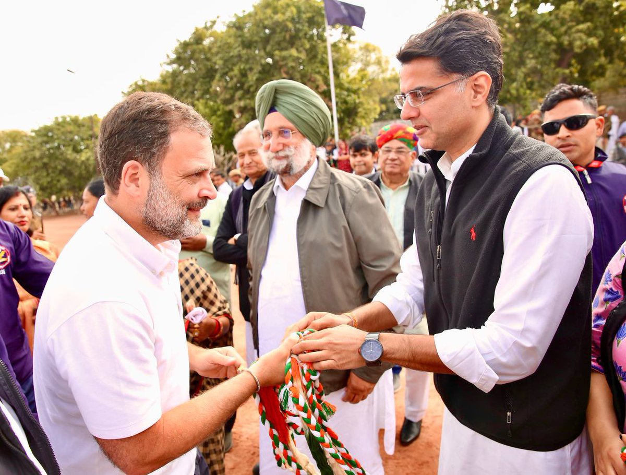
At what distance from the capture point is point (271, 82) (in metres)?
3.20

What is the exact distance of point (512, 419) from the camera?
5.58ft

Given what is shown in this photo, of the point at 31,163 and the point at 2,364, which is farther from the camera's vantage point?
the point at 31,163

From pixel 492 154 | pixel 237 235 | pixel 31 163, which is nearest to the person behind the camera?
pixel 492 154

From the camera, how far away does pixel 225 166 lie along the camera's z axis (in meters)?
25.1

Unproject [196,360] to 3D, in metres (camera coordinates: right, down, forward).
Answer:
(-0.55, 0.58, 2.14)

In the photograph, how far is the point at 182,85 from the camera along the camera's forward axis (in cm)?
2647

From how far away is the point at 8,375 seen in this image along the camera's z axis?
127 centimetres

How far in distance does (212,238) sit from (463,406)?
3390mm

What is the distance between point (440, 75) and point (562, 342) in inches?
44.8

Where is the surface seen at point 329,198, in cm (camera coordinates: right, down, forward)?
(11, -25, 290)

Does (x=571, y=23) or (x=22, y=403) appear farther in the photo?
(x=571, y=23)

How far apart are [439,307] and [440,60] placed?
1.05 meters

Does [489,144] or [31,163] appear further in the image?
[31,163]

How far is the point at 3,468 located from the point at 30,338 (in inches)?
127

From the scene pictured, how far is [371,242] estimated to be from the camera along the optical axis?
281 cm

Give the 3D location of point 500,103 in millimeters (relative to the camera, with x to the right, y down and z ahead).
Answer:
(8589, -6152, 20688)

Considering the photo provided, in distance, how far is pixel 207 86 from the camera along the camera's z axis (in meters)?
26.1

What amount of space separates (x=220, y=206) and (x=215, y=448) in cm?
287

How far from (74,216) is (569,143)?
41159 mm

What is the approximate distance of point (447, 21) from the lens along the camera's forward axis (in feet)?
6.08

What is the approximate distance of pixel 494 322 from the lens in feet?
5.36

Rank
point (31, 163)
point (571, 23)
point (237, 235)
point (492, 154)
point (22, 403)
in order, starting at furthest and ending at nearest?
1. point (31, 163)
2. point (571, 23)
3. point (237, 235)
4. point (492, 154)
5. point (22, 403)
